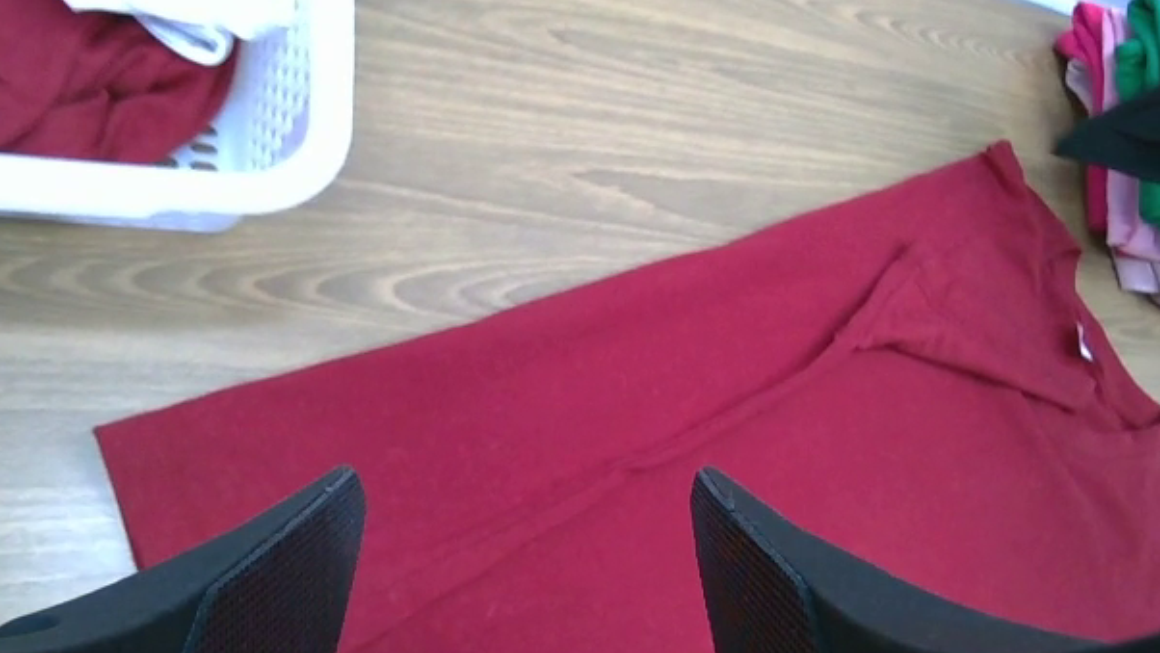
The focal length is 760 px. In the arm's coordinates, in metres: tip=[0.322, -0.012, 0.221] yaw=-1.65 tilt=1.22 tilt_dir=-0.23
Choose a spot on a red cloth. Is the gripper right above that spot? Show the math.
Red cloth: pixel (898, 388)
Going straight down, the gripper lands at: (368, 563)
Offset right in the image: about 0.320 m
Offset up in the image: about 0.115 m
Image right, in the arm's axes = (cos(yaw), sin(yaw)) = (cos(-1.65), sin(-1.65)) = (-0.079, -0.997)
Image up, in the arm's axes = (-sin(yaw), cos(yaw)) = (0.997, -0.079)
Move = offset right * image right + offset up * image up = 0.320 * (-0.079, -0.997) + 0.115 * (0.997, -0.079) = (0.089, -0.328) m
New position = tip + move = (0.322, -0.012) + (0.089, -0.328) = (0.411, -0.340) m
Length of the move = sqrt(0.089^2 + (-0.328)^2) = 0.340 m
Lined up (within 0.02 m)? 0.340 >= 0.02, so no
